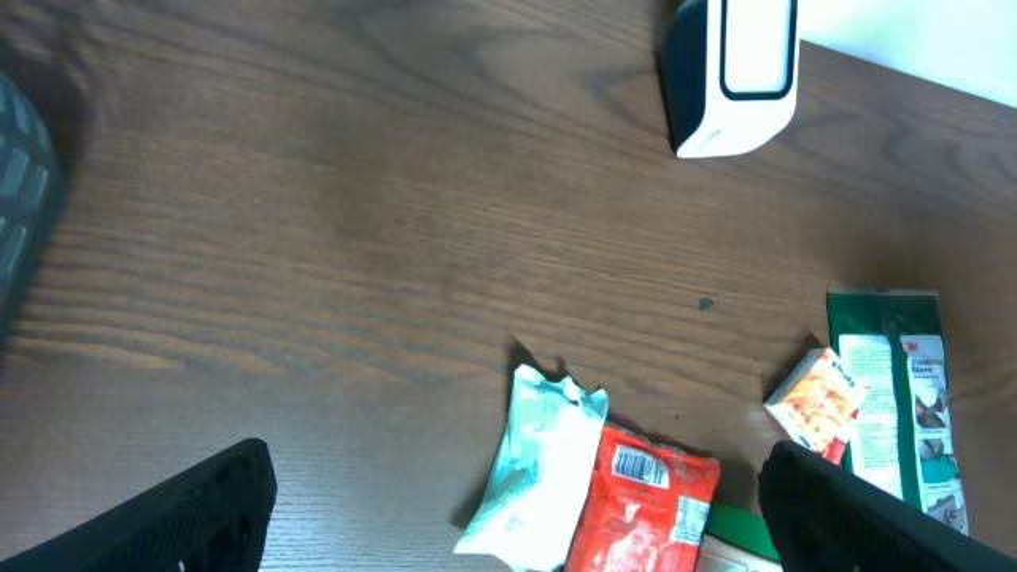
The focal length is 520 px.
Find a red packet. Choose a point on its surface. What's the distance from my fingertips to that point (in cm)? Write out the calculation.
Where the fingertips would meet: at (507, 468), depth ≈ 9.5 cm
Red packet: at (655, 483), depth ≈ 36.3 cm
Forward = object depth - fingertip depth = 36.3 - 9.5 = 26.8 cm
Right of the fingertips ≈ 10.2 cm
Down from the fingertips ≈ 10.6 cm
Straight-line distance = sqrt(forward^2 + right^2 + down^2) = sqrt(26.8^2 + 10.2^2 + 10.6^2) = 30.6 cm
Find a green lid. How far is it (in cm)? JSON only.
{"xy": [736, 526], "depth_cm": 37.9}
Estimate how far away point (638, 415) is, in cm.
40.0
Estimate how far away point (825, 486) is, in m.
0.075
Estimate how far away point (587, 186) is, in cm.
41.2
